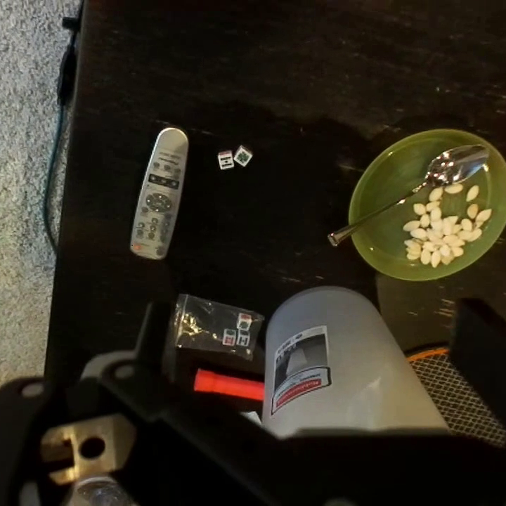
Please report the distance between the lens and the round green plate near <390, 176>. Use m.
0.600 m.
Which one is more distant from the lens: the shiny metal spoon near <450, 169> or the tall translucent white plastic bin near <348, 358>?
The shiny metal spoon is the farther one.
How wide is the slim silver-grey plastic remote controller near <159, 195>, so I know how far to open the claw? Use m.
0.048 m, roughly.
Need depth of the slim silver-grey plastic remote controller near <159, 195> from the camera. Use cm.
That's 59.4 cm.
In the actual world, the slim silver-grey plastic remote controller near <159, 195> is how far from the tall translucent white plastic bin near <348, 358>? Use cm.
~27.5 cm
